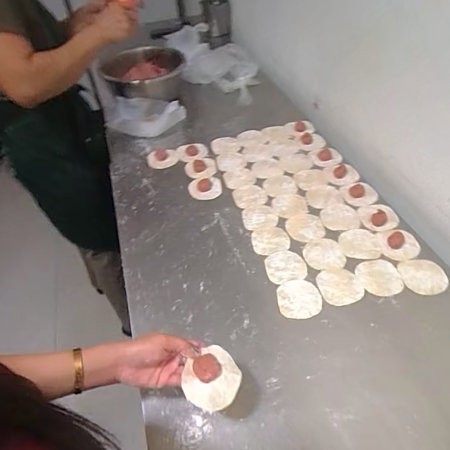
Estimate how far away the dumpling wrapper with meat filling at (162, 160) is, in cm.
98.2
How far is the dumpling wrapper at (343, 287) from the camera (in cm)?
66.5
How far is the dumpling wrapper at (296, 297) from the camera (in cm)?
65.1
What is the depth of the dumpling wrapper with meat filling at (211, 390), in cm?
46.6
